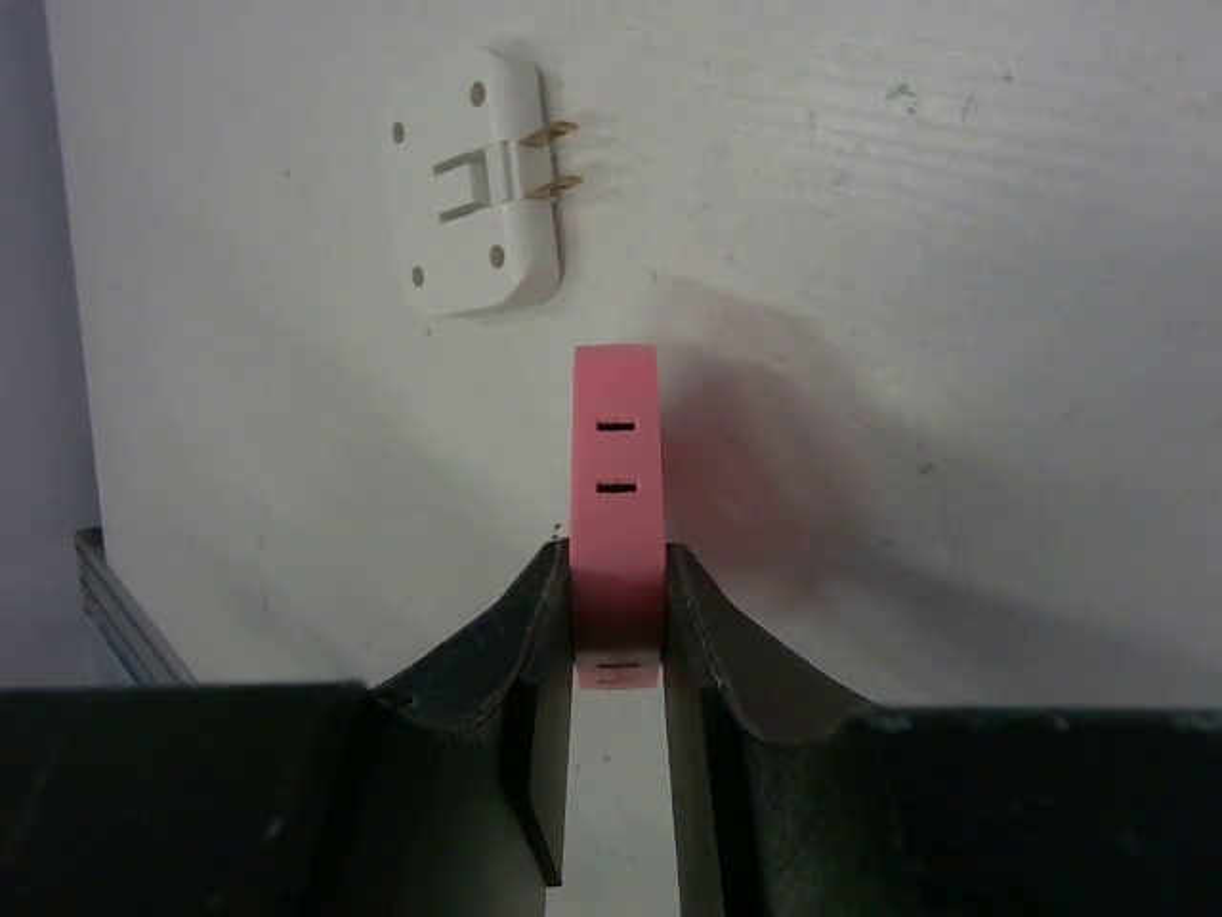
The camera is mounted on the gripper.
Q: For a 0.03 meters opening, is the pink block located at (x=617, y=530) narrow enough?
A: Yes.
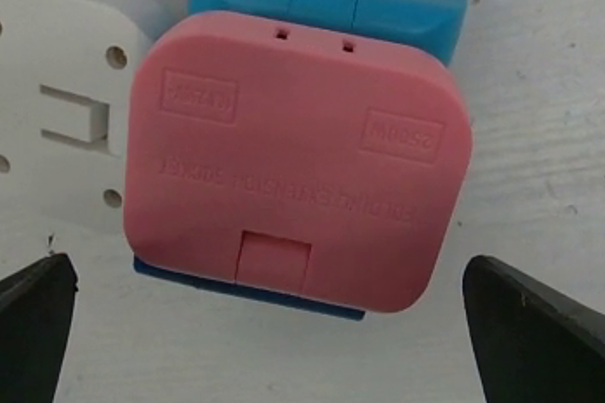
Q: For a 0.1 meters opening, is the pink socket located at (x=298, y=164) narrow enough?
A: Yes.
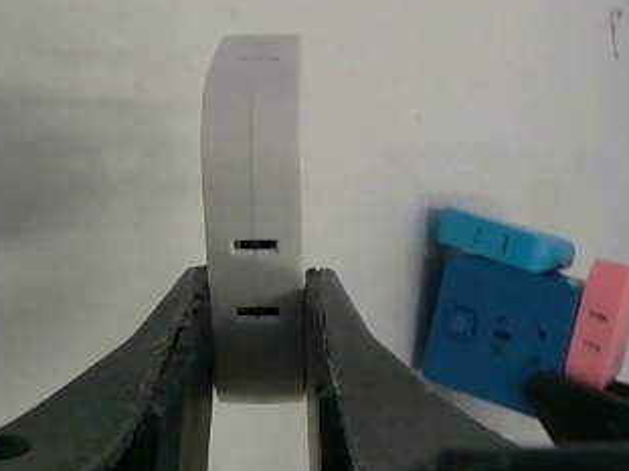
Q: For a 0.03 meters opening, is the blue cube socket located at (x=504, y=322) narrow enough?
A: No.
